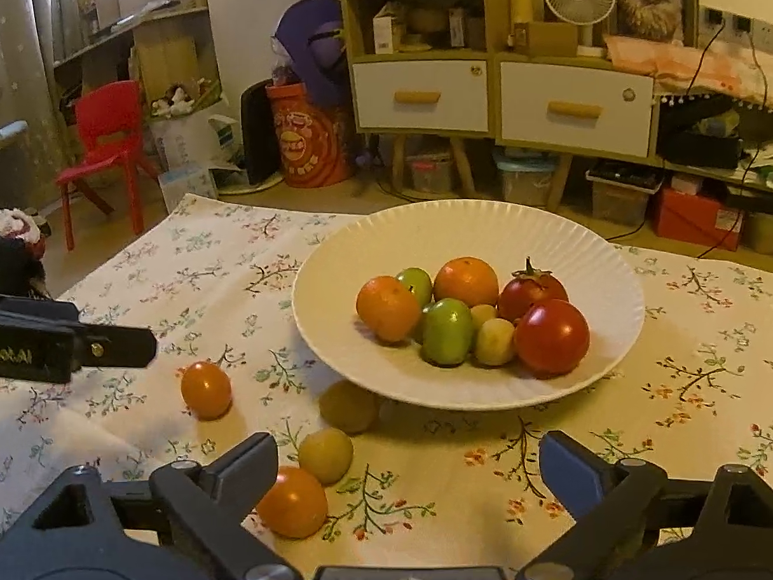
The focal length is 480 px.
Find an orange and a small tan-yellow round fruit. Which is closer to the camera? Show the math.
Orange: pixel (385, 304), depth ≈ 25.1 cm
Small tan-yellow round fruit: pixel (325, 453), depth ≈ 21.0 cm
Comparison: 21.0 < 25.1
Closer: small tan-yellow round fruit
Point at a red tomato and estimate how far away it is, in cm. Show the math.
Location: (551, 333)
Edge pixels: (525, 365), (579, 311)
Span in the image = √((579 - 525)² + (365 - 311)²) = 76 px
Actual span ≈ 3.6 cm
Distance = focal length · actual span / span in the image = 480 · 3.6 / 76 = 22.7 cm
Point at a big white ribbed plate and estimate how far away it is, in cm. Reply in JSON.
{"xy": [424, 235], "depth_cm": 34.3}
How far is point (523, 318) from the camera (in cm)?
22.7
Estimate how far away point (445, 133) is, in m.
1.115
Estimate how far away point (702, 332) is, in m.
0.272
